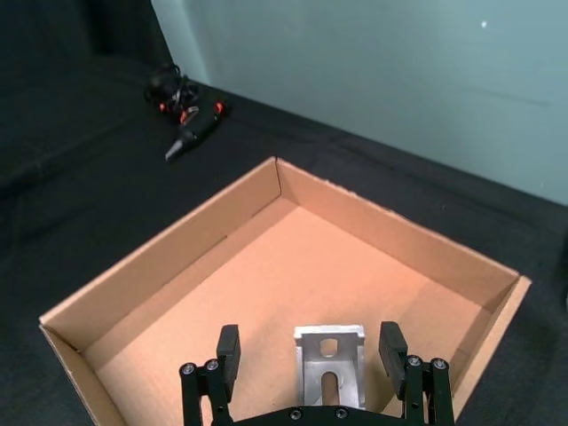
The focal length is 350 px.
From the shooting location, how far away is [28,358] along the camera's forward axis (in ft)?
0.76

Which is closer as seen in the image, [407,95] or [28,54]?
[407,95]

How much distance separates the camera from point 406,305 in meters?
0.23

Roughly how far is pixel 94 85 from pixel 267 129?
0.35 m

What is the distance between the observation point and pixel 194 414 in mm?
118

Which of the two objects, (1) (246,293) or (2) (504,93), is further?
(2) (504,93)

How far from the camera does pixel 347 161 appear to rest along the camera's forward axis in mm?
347

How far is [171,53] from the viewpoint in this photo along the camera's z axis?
2.971 feet

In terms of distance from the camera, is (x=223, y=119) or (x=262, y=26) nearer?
(x=223, y=119)

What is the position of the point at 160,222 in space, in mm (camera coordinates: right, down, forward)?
(-111, 8, 315)

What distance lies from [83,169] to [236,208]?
0.22m

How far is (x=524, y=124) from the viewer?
50.7 cm

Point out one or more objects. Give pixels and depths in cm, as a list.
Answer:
- angle iron (328, 368): 19.3 cm

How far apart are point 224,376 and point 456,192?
0.25m

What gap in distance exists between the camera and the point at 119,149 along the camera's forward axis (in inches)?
16.20

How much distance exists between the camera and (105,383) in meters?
0.21

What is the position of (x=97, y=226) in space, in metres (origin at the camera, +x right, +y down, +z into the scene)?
(-0.171, 0.012, 0.319)

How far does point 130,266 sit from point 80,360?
0.06m
